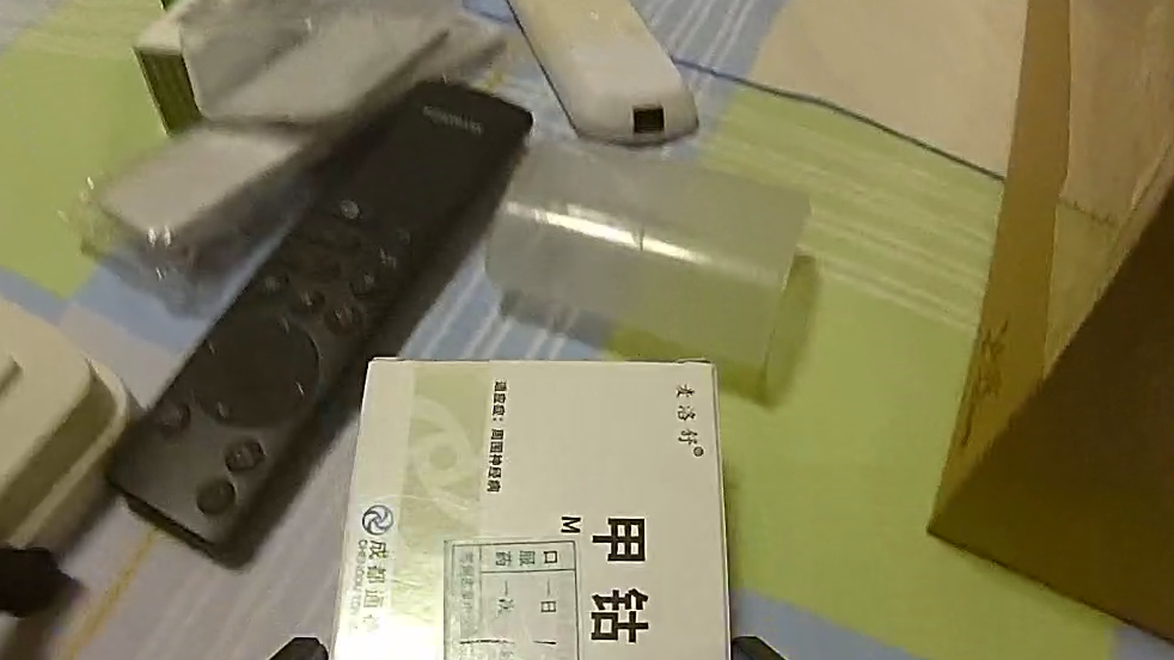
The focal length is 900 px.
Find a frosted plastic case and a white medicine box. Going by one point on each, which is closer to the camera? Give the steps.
Frosted plastic case: pixel (648, 266), depth ≈ 21.0 cm
White medicine box: pixel (544, 603), depth ≈ 13.1 cm
Depths: 13.1 < 21.0
Closer to the camera: white medicine box
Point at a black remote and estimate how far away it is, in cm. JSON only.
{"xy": [325, 319], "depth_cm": 21.0}
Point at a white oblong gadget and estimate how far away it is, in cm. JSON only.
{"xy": [594, 37], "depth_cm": 26.8}
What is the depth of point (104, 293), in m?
0.23
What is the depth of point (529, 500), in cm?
14.0
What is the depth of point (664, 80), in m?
0.26
